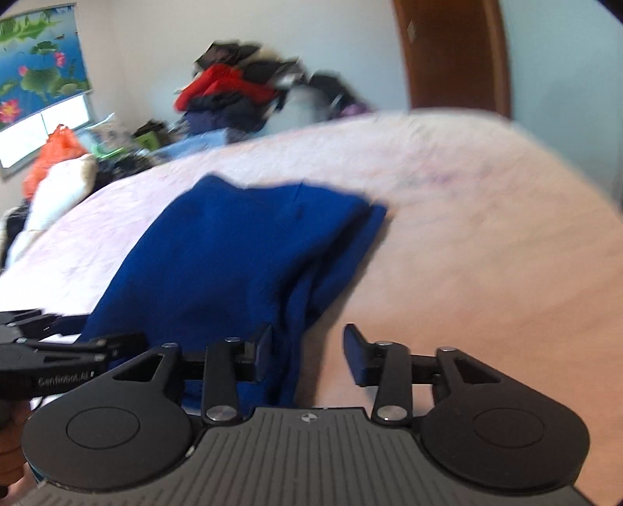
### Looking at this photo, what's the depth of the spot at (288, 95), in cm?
179.4 centimeters

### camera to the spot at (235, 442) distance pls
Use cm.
4.7 centimeters

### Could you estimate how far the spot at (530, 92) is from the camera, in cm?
74.5 centimeters

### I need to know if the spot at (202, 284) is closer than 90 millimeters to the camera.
no

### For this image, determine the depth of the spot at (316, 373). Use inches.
6.6 inches

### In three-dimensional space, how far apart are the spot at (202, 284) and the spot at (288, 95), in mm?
1959 millimeters

